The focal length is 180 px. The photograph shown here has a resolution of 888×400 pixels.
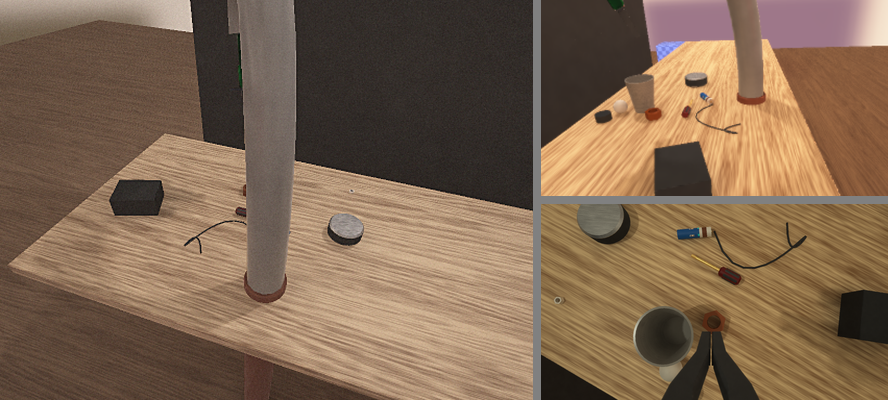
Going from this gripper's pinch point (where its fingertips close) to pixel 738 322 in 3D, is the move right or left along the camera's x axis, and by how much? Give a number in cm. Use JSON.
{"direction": "right", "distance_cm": 4.9}

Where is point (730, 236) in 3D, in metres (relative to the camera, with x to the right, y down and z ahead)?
(0.032, -0.131, 0.357)

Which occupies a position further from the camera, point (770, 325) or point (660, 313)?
point (770, 325)

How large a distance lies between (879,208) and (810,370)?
354 mm

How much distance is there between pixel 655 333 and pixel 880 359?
0.420 meters

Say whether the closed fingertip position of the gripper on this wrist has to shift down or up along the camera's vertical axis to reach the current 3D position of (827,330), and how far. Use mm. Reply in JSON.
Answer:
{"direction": "down", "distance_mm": 30}

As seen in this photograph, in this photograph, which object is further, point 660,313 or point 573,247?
point 573,247

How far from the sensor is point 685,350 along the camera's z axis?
26.1 cm

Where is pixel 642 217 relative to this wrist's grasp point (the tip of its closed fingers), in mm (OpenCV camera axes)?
(-142, -194, 237)

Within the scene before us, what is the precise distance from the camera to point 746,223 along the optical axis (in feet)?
1.179

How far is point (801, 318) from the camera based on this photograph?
344mm

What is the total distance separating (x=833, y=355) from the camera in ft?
1.113

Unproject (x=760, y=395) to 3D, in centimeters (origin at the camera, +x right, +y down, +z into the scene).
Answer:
(8.5, 17.3, 33.2)

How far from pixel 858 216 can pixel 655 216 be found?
40.8 centimetres

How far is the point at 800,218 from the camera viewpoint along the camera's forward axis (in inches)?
14.21

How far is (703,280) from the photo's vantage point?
1.146ft

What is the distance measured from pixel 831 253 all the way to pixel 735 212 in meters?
0.206

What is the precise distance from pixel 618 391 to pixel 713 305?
9.34 inches

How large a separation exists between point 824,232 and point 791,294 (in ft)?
0.470

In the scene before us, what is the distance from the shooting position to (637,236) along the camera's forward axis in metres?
0.356

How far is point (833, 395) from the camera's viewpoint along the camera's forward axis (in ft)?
1.093

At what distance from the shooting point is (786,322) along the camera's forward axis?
0.344 metres

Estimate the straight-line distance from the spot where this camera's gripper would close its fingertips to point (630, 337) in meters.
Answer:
0.272

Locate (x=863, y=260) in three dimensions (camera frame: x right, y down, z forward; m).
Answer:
(0.295, -0.082, 0.355)
